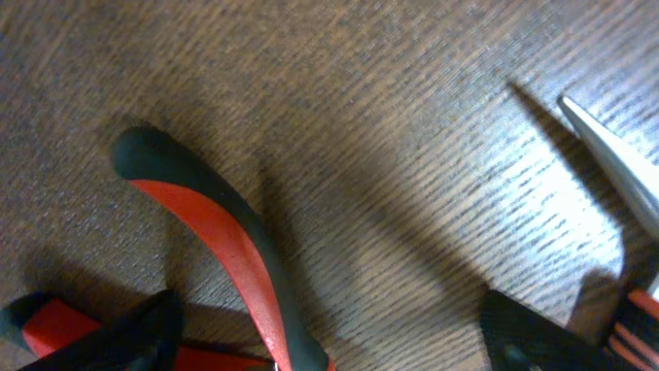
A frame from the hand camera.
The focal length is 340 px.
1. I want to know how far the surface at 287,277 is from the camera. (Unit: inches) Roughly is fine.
around 4 inches
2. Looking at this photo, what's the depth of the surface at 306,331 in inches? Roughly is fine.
around 4 inches
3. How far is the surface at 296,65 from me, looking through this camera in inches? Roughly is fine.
around 3 inches
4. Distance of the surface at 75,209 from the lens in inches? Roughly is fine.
around 3 inches
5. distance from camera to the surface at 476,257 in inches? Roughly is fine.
around 4 inches
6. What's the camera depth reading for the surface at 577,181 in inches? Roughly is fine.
around 3 inches
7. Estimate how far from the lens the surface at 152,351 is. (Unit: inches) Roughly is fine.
around 3 inches
